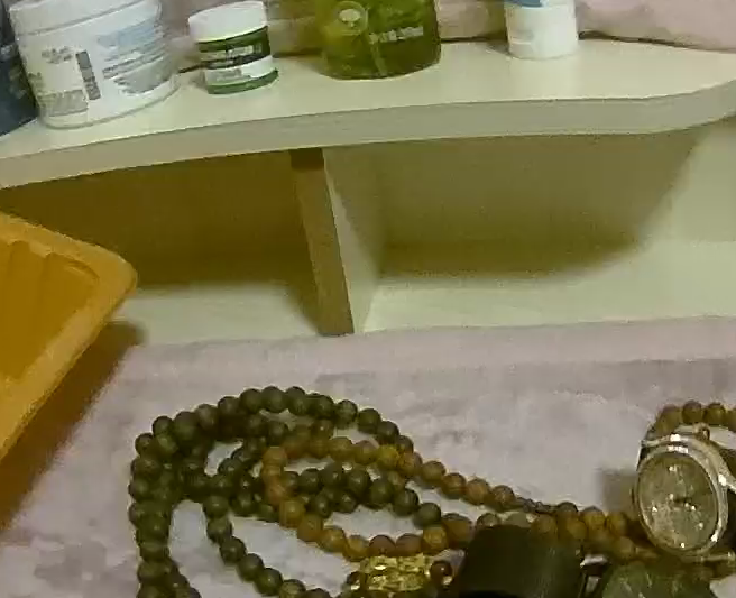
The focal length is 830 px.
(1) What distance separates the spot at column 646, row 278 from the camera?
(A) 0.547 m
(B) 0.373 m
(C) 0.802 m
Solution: (B)
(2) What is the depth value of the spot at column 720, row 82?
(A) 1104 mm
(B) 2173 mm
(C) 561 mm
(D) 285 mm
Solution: (D)
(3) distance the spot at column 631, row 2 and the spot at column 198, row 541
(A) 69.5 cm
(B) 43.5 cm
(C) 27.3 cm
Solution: (C)
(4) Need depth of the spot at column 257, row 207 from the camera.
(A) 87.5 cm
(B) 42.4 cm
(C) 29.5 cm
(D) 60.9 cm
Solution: (B)
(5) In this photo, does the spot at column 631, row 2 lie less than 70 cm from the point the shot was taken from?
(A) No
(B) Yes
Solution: (B)
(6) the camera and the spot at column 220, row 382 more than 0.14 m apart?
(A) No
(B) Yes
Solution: (B)
